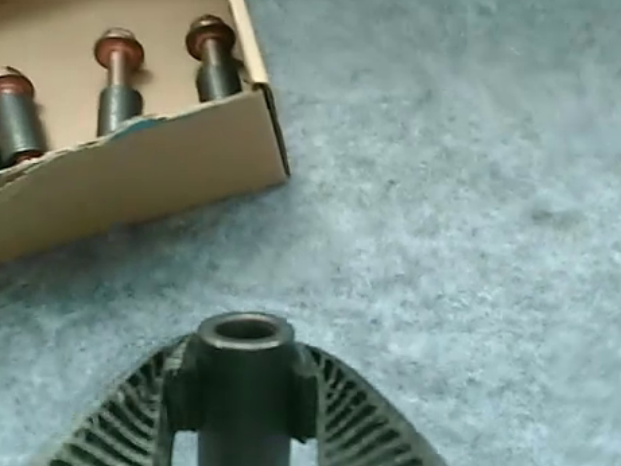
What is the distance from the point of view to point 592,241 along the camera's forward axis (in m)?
0.201

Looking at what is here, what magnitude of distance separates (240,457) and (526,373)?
0.343 feet

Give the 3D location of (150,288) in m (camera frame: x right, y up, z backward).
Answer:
(-0.057, -0.020, -0.212)

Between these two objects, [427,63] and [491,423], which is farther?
[427,63]

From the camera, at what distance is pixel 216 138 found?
195 mm

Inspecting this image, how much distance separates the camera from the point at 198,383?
0.113 meters

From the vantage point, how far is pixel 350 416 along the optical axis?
10.2 centimetres

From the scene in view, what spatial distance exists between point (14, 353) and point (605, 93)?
0.756ft

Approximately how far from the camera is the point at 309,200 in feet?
0.729

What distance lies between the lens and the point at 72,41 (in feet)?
0.908

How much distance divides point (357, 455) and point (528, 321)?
11.5 cm

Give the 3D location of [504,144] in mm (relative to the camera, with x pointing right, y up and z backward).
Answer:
(70, 32, -223)

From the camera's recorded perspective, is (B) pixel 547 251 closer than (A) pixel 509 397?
No

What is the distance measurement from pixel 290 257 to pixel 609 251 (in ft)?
0.337

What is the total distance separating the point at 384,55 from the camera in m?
0.252

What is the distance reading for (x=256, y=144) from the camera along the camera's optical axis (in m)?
0.204

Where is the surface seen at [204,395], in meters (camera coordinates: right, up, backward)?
(-0.020, -0.030, -0.112)

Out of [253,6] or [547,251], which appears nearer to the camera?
[547,251]

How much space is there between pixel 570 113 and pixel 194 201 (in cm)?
14.0

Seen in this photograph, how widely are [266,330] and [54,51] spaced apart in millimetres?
215

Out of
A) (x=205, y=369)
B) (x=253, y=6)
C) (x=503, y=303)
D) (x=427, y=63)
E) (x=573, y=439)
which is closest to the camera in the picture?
(x=205, y=369)

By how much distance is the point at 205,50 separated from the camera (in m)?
0.244

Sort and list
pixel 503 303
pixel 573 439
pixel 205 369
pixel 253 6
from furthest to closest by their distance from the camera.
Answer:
pixel 253 6
pixel 503 303
pixel 573 439
pixel 205 369
